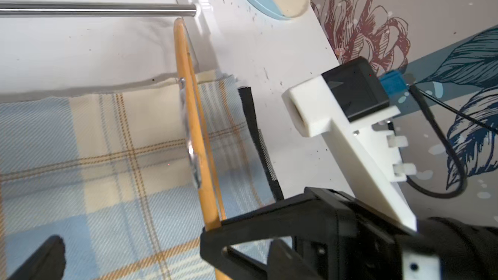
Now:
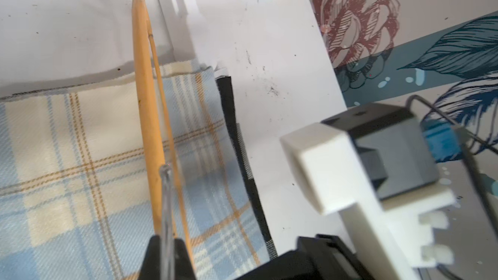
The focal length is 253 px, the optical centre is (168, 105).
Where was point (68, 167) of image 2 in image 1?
[115, 151]
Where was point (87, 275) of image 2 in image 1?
[130, 245]
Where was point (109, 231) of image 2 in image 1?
[148, 208]
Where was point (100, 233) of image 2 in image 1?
[141, 209]
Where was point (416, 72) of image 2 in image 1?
[434, 85]
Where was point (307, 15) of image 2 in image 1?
[319, 38]
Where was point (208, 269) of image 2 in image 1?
hidden
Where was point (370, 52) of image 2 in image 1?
[386, 70]
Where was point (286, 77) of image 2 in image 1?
hidden
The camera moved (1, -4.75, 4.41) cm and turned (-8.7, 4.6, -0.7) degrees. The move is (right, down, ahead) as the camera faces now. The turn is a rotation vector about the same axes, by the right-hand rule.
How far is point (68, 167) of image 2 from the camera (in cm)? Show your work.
Match in image 1: (115, 151)
Lens distortion: small
Corrected for the turn = (115, 151) rotated by (8.7, -4.6, 0.7) degrees = (94, 112)
Parallax in y = 112 − 167 = -55 px
Pixels from centre = 112 − 105 = 7 px
Depth = (focal length × move down − pixels from centre × move ahead) / parallax = (253 × (-4.75) − 7 × 4.41) / (-55) = (-1201.75 − 30.87) / (-55) = -1232.62 / (-55) = 22.4 cm
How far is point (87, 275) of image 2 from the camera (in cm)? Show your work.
Match in image 1: (130, 245)
Lens distortion: small, but non-square pixels can throw off triangulation
Depth by eye ≈ 21.7 cm
